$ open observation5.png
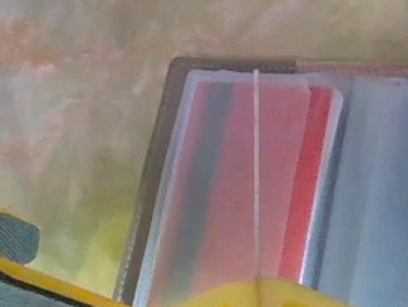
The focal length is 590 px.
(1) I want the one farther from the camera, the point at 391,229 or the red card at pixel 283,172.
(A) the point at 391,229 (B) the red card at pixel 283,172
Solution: (B)
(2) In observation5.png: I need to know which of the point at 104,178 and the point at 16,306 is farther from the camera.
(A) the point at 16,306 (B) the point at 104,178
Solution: (B)
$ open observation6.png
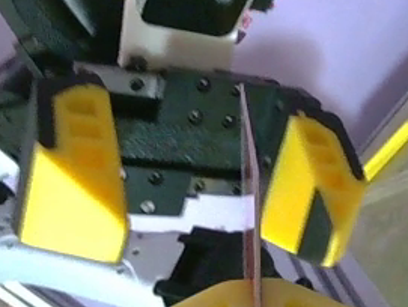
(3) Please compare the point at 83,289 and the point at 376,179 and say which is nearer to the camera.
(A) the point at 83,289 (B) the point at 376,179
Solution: (A)
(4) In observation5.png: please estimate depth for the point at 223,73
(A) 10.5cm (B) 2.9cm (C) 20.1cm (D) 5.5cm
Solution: (C)
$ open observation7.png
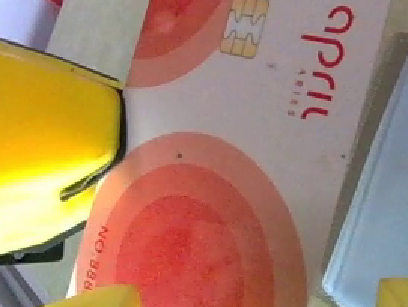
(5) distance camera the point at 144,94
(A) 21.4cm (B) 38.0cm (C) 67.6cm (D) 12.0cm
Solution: (D)
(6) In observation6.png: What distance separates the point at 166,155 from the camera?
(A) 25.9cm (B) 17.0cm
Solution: (A)
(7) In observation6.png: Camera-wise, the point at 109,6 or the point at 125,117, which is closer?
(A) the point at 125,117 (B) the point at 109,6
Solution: (A)
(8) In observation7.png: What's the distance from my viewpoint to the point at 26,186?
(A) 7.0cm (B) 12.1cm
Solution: (B)
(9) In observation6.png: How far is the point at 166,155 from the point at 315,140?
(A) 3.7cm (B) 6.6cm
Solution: (B)
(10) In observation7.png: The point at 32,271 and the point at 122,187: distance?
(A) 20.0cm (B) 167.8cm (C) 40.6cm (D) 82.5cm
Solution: (C)
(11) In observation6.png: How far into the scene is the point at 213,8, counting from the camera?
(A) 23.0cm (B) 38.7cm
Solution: (A)
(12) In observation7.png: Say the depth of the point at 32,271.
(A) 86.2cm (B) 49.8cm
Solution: (B)
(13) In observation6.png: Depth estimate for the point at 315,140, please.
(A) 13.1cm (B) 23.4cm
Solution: (B)
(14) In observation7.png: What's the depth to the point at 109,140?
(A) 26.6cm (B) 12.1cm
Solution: (B)
